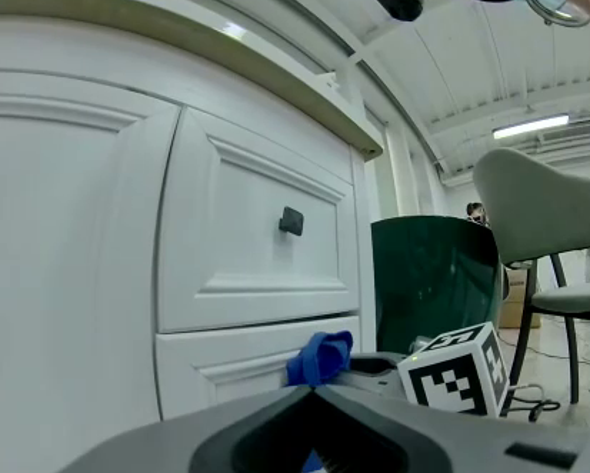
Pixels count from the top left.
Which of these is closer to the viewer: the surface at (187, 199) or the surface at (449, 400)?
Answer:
the surface at (449, 400)
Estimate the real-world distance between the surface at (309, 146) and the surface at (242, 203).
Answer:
about 0.164 meters
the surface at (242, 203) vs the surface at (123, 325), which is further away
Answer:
the surface at (242, 203)
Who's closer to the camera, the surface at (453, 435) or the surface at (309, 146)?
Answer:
the surface at (453, 435)
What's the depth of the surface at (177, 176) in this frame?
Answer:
about 0.196 meters
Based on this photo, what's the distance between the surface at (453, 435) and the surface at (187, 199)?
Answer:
about 0.242 meters
